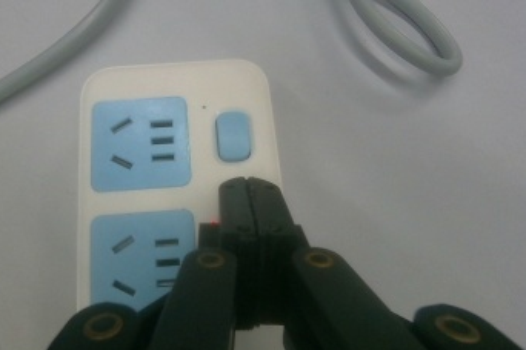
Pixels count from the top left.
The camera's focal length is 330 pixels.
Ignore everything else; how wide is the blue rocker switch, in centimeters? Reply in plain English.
Around 1.2cm, I'd say.
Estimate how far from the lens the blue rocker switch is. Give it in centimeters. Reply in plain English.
I'd estimate 11.7cm.
